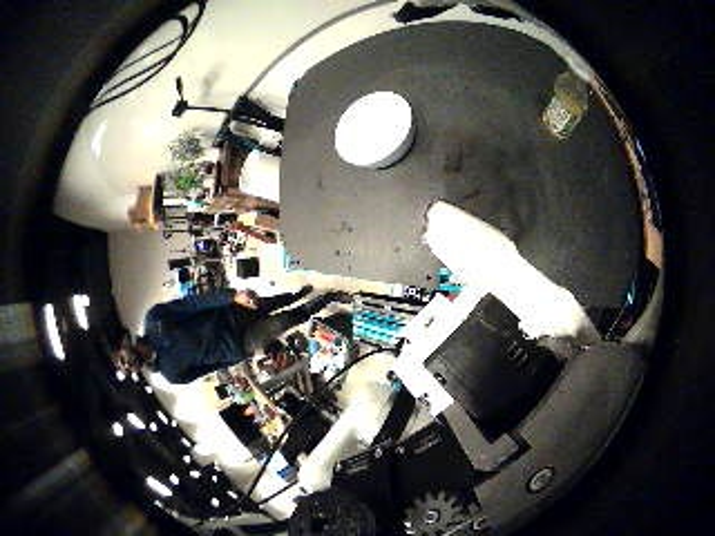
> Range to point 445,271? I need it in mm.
331 mm
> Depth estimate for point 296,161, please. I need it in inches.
21.1 in
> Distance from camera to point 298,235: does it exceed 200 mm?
yes
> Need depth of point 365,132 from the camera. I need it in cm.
36.3 cm
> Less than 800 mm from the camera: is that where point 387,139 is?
yes
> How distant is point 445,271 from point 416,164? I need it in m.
0.239 m
